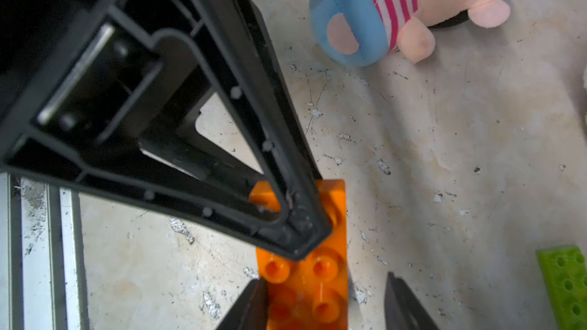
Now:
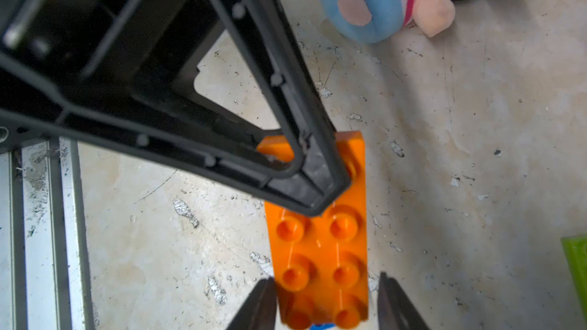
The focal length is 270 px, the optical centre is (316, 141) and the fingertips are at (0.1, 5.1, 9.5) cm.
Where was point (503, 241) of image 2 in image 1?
[482, 253]
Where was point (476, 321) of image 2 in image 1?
out of view
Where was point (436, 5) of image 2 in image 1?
[418, 37]
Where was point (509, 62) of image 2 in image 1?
[487, 85]
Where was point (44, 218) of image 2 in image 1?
[42, 236]
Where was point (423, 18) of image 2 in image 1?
[406, 48]
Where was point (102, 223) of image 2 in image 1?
[99, 240]
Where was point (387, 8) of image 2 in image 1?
[373, 38]
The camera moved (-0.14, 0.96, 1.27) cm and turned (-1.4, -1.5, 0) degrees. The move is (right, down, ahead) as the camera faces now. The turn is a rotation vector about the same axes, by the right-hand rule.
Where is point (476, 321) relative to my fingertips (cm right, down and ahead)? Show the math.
In image 1: out of view, so can't triangulate
Estimated depth ≈ 19.7 cm
Right of the camera ≈ 11.7 cm
Down from the camera ≈ 12.3 cm
From the fingertips = (right, down, depth) - fingertips = (11.7, 12.3, 19.7) - (0.1, 5.1, 9.5) = (11.6, 7.2, 10.2) cm
If I closed now, would that point be between the fingertips? no
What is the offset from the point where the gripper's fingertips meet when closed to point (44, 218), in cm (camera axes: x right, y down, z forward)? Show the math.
In image 1: (42, 236)
Lens distortion: small
With the camera's turn undone = (42, 236) rotated by (1.4, 1.5, 0) degrees = (58, 226)
Shift in x = 58 - 44 = 14 px
Pixels from centre = 58 - 316 = -258 px
Depth = (focal length * move right - pixels from centre * move ahead) / shift = (270 * (-0.14) - (-258) * 1.27) / 14 = (-37.8 - (-327.66)) / 14 = 289.86 / 14 = 20.7 cm
Right of the camera ≈ -20.9 cm
Down from the camera ≈ 5.5 cm
From the fingertips = (right, down, depth) - fingertips = (-20.9, 5.5, 20.7) - (0.1, 5.1, 9.5) = (-21.0, 0.4, 11.2) cm
If I closed now, would that point be between the fingertips? no
